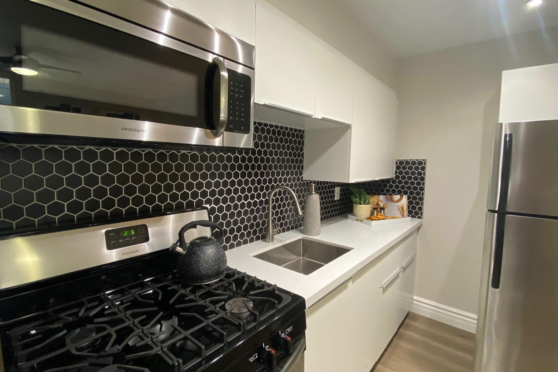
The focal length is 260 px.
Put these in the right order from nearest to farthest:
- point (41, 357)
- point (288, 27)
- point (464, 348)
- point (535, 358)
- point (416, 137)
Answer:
1. point (41, 357)
2. point (288, 27)
3. point (535, 358)
4. point (464, 348)
5. point (416, 137)

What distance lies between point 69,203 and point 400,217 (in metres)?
2.33

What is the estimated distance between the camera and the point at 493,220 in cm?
146

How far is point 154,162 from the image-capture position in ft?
3.54

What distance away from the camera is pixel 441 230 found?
2.38 metres

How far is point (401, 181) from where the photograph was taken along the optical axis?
8.50 ft

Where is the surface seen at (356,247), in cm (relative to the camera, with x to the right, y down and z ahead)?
(44, 35, 148)

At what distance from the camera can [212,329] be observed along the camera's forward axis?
0.71 m

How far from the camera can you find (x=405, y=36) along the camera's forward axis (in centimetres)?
214

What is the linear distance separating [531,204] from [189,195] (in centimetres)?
172

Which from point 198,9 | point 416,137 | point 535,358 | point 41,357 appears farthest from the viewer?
point 416,137

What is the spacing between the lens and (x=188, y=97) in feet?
2.67

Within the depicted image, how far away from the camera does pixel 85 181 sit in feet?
2.99

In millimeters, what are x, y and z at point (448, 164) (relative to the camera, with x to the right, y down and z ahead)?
(1513, -188, 2330)

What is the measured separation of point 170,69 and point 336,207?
6.07ft

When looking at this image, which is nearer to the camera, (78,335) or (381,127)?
(78,335)

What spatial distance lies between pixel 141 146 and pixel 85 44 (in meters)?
0.29

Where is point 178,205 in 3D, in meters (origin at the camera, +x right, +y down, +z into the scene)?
(-0.45, 0.09, 1.17)

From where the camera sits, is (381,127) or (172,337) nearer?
(172,337)

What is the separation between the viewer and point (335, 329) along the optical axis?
3.87 feet

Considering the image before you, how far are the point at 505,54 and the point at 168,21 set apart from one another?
256 centimetres

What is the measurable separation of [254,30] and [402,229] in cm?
172

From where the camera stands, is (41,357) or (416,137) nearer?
(41,357)
